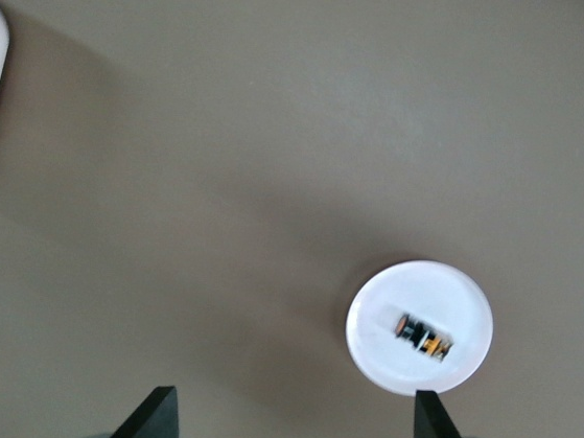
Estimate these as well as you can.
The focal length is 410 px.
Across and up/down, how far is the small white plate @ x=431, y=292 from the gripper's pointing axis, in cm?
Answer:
15.0 cm right, then 3.3 cm down
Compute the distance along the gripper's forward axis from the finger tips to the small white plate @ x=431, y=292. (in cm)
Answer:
about 35.6 cm
